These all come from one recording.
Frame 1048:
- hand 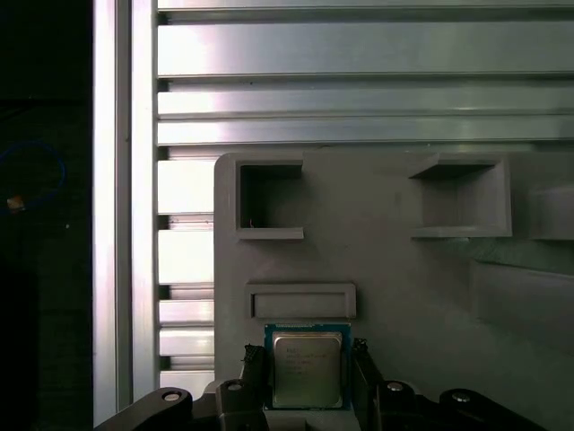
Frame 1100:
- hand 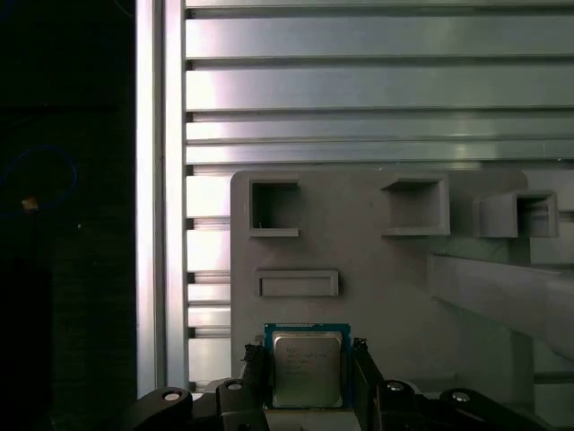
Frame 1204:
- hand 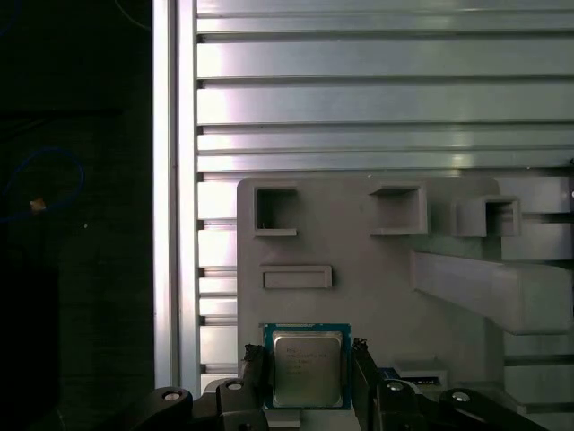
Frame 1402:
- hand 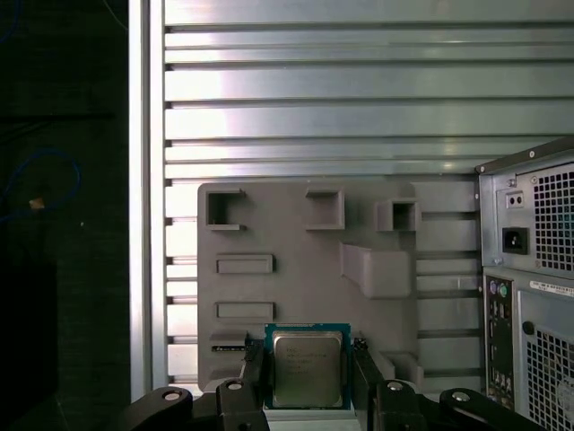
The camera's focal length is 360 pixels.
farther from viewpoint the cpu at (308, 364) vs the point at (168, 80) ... the point at (168, 80)
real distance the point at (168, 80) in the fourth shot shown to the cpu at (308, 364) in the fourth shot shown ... 32.6 centimeters
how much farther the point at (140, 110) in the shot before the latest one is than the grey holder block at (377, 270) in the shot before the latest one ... 86.6 centimeters
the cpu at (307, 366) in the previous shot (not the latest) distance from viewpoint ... 14.8 centimeters
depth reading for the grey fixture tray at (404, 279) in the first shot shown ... 19.5 centimeters
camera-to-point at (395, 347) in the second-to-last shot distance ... 28.8 centimeters
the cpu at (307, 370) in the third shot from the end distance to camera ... 14.4 centimeters
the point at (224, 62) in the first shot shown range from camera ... 20.6 centimeters
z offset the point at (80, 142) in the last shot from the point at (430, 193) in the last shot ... 83.7 centimeters
